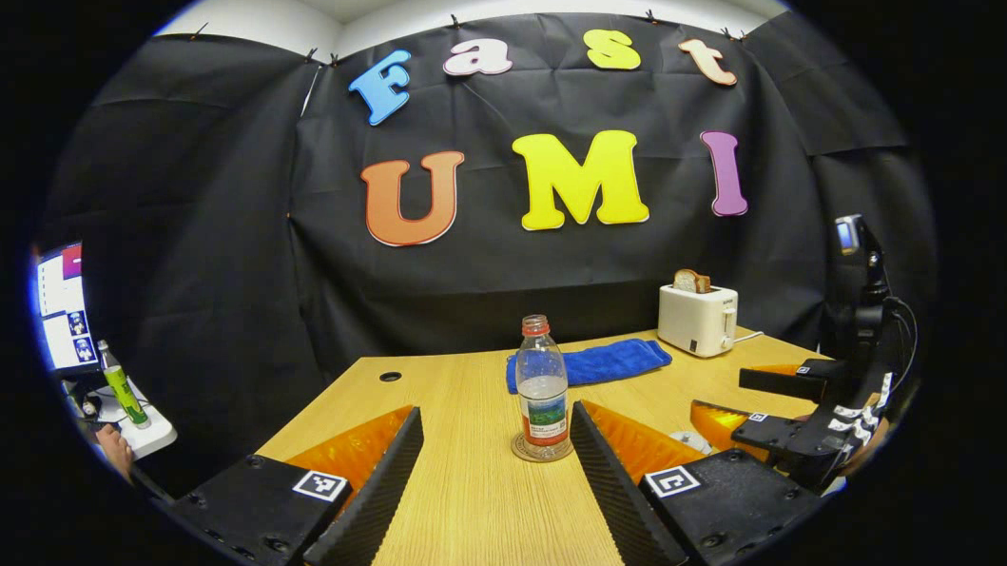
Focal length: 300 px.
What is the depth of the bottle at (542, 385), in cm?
34.2
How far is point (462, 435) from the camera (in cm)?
40.0
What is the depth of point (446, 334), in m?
0.776
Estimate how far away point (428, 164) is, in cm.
74.0
